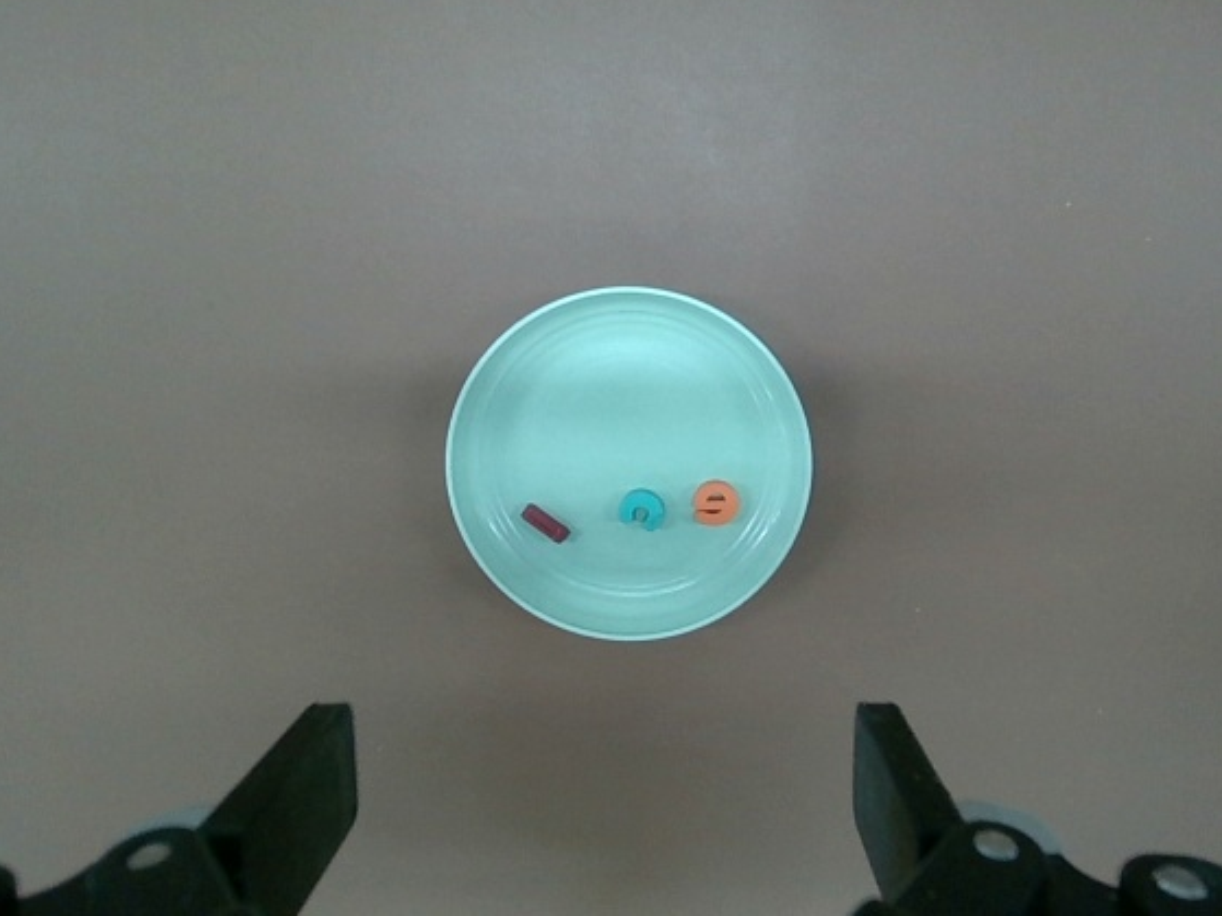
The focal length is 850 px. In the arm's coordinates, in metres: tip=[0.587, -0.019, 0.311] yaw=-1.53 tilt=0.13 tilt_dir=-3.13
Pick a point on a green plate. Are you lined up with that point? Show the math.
Green plate: at (617, 392)
Spot straight below the gripper: (643, 390)
Offset right in the image: about -0.015 m
Offset up in the image: about 0.000 m
Image right, in the arm's axes = (cos(yaw), sin(yaw)) = (cos(-1.53), sin(-1.53)) = (0.041, -0.999)
Image up, in the arm's axes = (-sin(yaw), cos(yaw)) = (0.999, 0.041)
Move = offset right * image right + offset up * image up = -0.015 * (0.041, -0.999) + 0.000 * (0.999, 0.041) = (-0.001, 0.015) m
Goal = tip + move = (0.587, -0.019) + (-0.001, 0.015) = (0.586, -0.004) m
Length of the move = sqrt((-0.001)^2 + 0.015^2) = 0.015 m
Lined up (within 0.02 m)? 0.015 < 0.02, so yes
